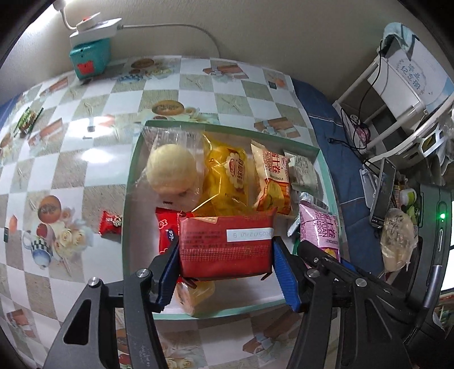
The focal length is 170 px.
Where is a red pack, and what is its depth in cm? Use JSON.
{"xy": [218, 247], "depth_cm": 10.2}
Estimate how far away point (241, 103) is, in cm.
29.4
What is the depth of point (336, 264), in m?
0.097
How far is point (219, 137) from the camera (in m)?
0.241
